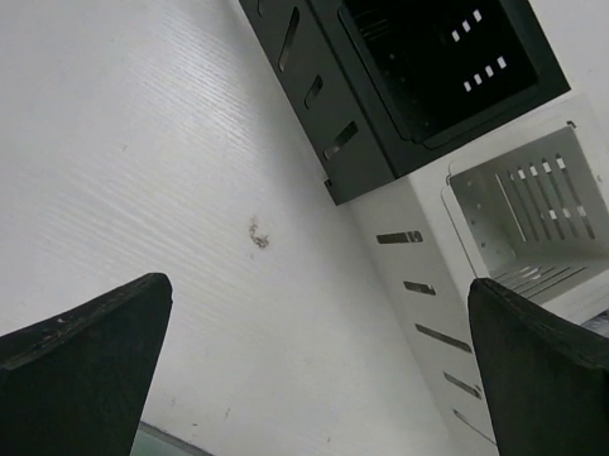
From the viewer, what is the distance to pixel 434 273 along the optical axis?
243mm

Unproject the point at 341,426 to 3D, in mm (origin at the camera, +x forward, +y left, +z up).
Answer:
(340, -26, -137)

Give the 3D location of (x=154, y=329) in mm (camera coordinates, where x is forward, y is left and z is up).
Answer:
(141, 42, -28)

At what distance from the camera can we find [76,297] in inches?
12.62

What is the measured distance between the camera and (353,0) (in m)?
0.233

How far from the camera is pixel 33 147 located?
322 millimetres

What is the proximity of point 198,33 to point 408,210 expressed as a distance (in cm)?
20.2

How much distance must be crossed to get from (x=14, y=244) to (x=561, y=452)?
1.069ft

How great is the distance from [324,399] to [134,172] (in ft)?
0.652

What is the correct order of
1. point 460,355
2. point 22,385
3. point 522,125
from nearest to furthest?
1. point 22,385
2. point 522,125
3. point 460,355

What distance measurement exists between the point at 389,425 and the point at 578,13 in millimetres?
358

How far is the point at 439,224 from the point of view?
8.79 inches

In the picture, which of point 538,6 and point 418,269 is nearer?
point 418,269

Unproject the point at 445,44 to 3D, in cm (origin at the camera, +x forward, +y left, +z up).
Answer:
(29.1, -8.5, 11.0)

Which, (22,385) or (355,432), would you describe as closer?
(22,385)

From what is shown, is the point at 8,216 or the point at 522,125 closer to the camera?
the point at 522,125

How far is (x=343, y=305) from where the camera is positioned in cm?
34.5

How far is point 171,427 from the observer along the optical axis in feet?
1.063

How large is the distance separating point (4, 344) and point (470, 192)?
0.300 metres

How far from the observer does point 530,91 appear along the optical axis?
0.233 m

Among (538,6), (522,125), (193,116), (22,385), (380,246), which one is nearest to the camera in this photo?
(22,385)

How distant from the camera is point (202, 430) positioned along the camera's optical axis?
0.327 meters

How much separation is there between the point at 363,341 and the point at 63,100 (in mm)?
256
